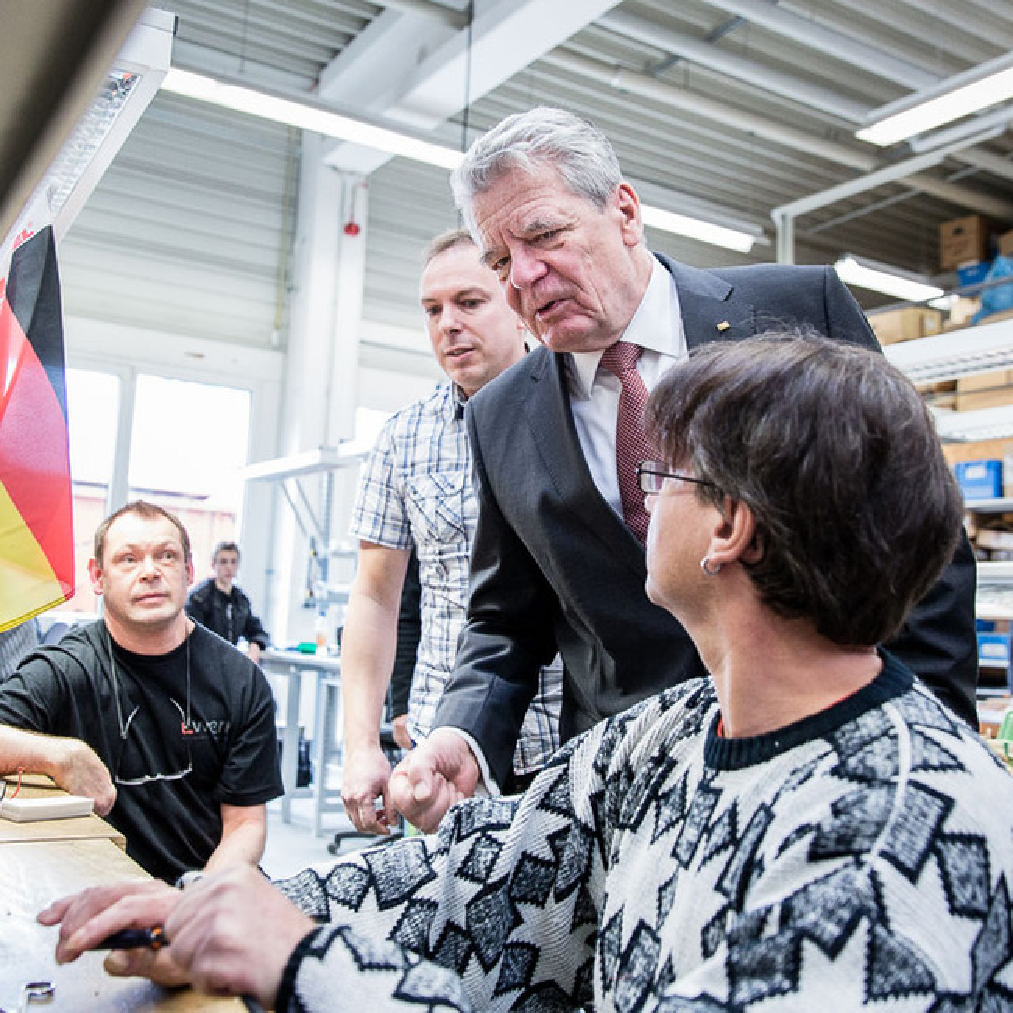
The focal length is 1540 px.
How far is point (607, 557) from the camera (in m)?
1.919
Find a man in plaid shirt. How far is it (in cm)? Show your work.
Position in the image: (434, 529)
Opposite edges: (382, 832), (462, 229)
Span in pixels = √((462 - 382)² + (832 - 229)²) = 608 px
True span ≈ 99.7 cm
Distance from the camera = focal length × true span / span in pixels = 1540 × 99.7 / 608 = 252.5 cm
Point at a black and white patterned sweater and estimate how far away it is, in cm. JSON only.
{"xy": [702, 873], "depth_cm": 141.6}
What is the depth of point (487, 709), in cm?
195.3
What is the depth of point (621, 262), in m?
1.973
